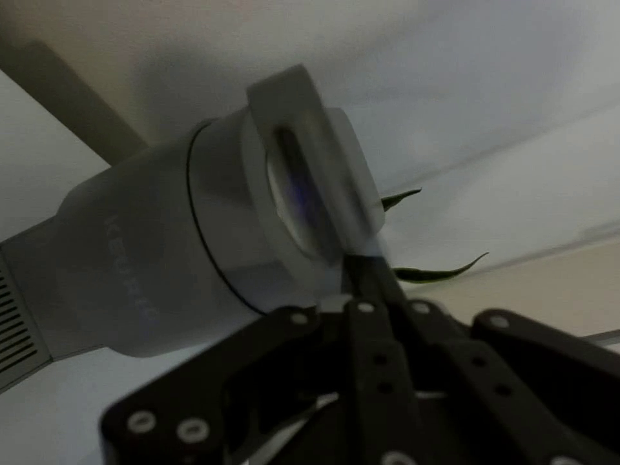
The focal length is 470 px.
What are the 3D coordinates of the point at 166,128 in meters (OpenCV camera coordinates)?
(-0.237, -0.172, 0.767)

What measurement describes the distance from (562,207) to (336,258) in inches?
34.71

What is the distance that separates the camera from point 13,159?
0.43m

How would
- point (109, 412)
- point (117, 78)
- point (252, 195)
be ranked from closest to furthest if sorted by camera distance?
point (109, 412) < point (252, 195) < point (117, 78)

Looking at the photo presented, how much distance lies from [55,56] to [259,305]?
638 mm

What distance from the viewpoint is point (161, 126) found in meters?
0.77

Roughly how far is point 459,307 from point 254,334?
1.07 m

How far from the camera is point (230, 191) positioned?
19.7 centimetres

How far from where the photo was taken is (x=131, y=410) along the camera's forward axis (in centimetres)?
8.6

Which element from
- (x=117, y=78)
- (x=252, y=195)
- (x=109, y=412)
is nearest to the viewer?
(x=109, y=412)

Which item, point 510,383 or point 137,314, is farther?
point 137,314

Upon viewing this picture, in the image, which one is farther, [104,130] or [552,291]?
[552,291]

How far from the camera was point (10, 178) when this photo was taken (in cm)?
42.1

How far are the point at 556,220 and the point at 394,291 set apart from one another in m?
0.96

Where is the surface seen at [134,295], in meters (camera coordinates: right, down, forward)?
(-0.084, 0.030, 0.223)

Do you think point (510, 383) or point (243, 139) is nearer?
point (510, 383)

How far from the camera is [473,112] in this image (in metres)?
0.77

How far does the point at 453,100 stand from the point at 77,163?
0.56 m

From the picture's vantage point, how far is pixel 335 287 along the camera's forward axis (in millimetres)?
211

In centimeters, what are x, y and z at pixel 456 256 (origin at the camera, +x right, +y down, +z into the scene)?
(32.3, 5.4, 107.0)

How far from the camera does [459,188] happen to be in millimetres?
904

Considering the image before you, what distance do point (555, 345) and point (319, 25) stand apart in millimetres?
628

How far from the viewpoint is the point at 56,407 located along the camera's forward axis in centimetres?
39.5
